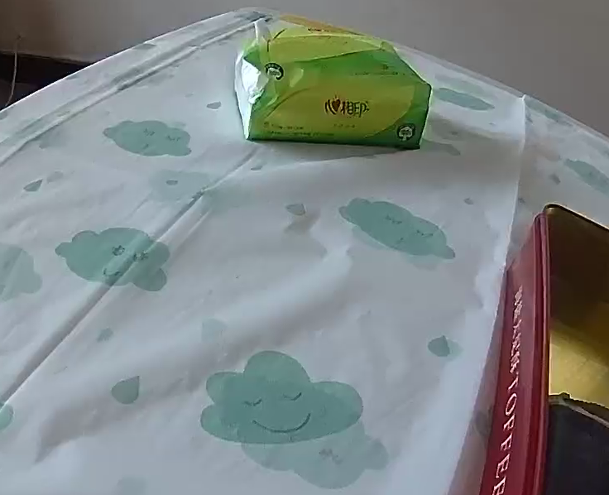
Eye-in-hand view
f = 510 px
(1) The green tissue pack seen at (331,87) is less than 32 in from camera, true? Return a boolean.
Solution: true
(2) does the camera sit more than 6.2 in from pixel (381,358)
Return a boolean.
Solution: true
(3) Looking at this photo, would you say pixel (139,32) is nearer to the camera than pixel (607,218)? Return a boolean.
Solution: false
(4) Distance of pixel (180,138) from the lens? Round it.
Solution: 14 in
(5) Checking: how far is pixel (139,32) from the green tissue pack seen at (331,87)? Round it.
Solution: 56 in
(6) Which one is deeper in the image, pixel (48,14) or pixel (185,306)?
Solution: pixel (48,14)
